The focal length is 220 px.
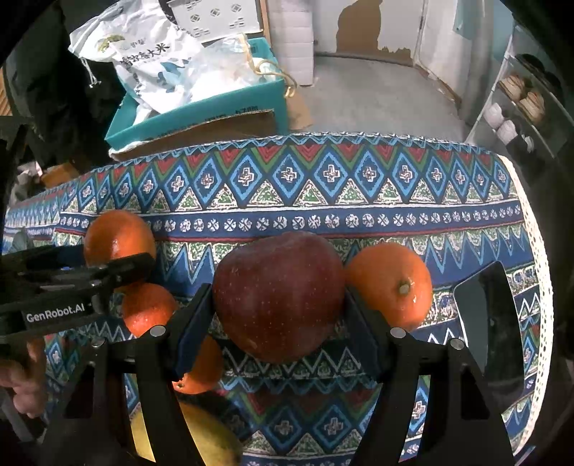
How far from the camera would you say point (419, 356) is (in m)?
0.055

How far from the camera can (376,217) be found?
171mm

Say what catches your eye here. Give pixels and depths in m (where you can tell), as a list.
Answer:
- black phone (492,330)
- orange (389,285): 0.108 m
- yellow fruit (201,441)
- dark red apple (280,298): 0.083 m

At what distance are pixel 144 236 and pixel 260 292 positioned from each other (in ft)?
0.376

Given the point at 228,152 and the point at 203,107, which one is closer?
the point at 228,152

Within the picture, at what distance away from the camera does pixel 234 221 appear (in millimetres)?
182

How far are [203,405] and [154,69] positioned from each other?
0.505 meters

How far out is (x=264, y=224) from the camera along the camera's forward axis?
7.03 inches

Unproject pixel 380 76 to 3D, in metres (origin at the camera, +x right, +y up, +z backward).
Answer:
(0.576, 0.870, -0.918)

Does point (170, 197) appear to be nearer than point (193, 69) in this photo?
Yes

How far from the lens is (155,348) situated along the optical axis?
0.062 metres

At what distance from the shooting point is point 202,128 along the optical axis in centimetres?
34.2

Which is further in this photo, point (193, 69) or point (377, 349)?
point (193, 69)

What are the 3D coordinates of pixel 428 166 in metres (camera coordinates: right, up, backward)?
(0.144, 0.062, -0.170)

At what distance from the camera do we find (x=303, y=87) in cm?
87.6

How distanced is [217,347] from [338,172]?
16.7 centimetres

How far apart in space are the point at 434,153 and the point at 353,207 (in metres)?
0.110

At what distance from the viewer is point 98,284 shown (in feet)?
0.264
